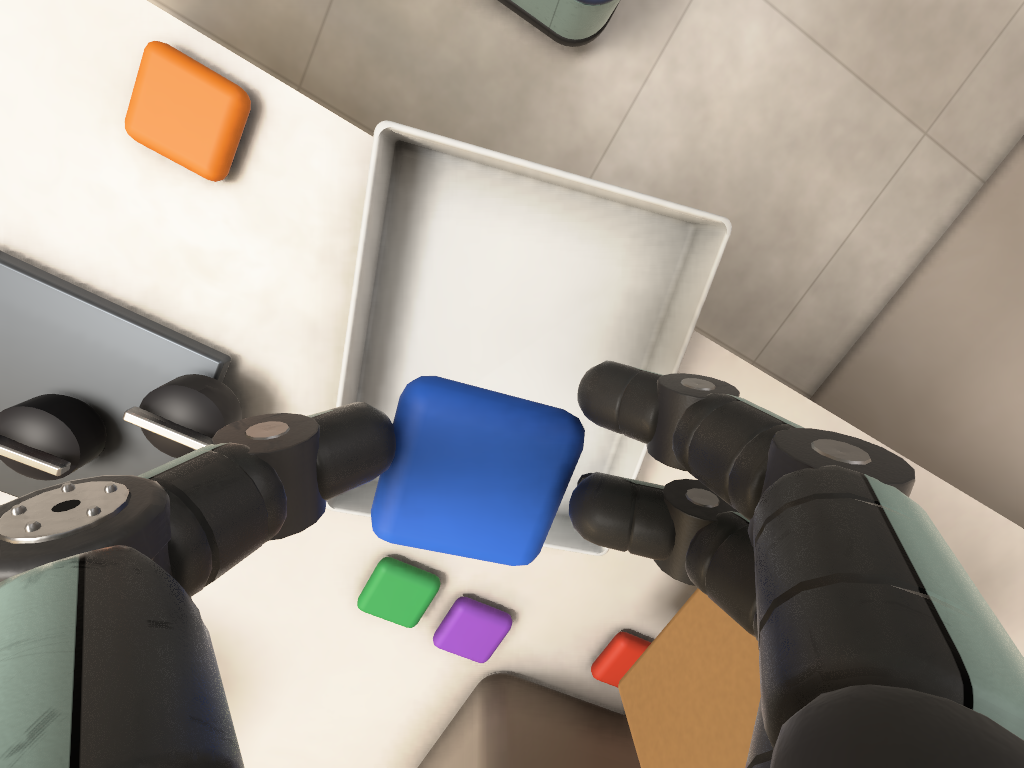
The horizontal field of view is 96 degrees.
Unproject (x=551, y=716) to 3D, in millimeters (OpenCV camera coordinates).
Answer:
(38, 321, 448)

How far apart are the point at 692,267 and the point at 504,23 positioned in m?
0.871

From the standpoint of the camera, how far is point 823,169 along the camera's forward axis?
3.396 ft

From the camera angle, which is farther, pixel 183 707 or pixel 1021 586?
pixel 1021 586

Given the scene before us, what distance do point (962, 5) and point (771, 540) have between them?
146.9 cm

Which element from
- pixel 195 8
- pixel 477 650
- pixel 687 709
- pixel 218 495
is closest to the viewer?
pixel 218 495

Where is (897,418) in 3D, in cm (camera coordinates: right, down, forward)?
(82.7, 7.4, 99.6)

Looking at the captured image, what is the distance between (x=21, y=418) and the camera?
30.3 centimetres

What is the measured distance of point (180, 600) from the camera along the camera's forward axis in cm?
7.0

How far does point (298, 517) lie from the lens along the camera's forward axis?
0.116 m

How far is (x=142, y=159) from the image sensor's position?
29.9 centimetres

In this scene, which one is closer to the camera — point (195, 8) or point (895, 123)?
point (195, 8)

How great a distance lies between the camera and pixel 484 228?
32.1cm

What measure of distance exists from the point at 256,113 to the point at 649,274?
281mm

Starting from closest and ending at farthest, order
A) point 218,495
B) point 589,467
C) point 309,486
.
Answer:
point 218,495
point 309,486
point 589,467

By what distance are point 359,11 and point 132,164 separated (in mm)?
823

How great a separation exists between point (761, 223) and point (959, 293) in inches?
17.05

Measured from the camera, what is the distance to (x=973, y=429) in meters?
0.860

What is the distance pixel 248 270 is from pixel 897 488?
14.34 inches

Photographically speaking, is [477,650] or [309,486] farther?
[477,650]

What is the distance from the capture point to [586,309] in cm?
34.5

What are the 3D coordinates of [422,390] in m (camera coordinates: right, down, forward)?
(-0.026, 0.002, 0.134)

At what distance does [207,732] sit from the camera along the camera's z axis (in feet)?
0.173
